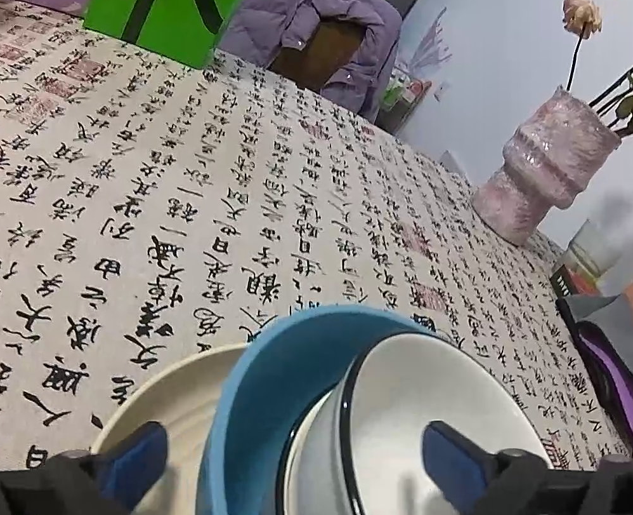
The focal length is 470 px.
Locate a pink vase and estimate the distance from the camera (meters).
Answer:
(540, 162), 0.627 meters

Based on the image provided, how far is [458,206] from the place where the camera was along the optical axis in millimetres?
683

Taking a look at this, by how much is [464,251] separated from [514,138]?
236 millimetres

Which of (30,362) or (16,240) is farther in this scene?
(16,240)

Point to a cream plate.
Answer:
(172, 397)

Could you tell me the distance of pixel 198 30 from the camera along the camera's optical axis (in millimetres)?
531

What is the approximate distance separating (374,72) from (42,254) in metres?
1.120

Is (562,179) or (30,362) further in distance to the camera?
(562,179)

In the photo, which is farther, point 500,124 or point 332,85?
point 500,124

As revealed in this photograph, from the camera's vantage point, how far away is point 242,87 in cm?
59.1

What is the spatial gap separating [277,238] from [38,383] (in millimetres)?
219

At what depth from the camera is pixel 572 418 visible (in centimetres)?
41.9

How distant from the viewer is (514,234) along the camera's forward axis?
2.271ft

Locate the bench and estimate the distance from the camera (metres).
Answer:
[58,156], 0.304 metres

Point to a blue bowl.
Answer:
(261,397)

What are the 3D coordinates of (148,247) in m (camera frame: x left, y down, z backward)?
(0.105, -0.007, -0.287)

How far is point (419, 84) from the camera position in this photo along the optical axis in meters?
2.077

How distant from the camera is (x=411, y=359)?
0.150m

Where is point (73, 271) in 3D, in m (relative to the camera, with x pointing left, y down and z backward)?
(0.135, 0.005, -0.241)

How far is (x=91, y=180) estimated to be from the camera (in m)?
0.302

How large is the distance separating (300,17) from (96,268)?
3.597 feet

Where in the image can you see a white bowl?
[432,416]
